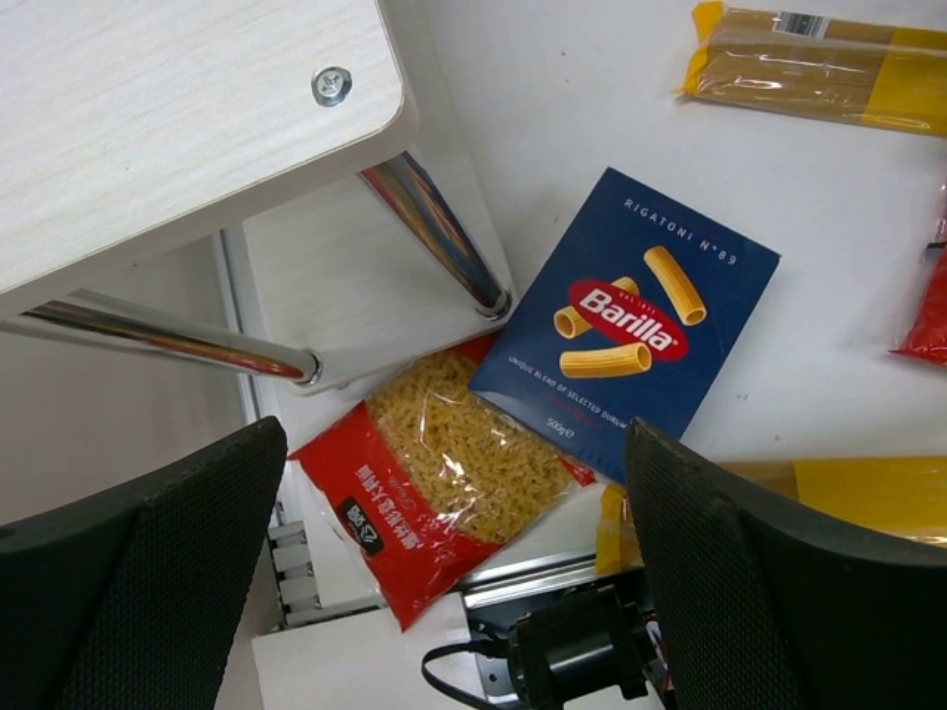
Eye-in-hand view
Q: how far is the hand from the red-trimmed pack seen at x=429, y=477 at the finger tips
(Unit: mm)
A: 315 mm
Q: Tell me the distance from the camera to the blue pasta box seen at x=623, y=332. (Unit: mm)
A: 392 mm
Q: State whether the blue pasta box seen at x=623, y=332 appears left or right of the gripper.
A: Right
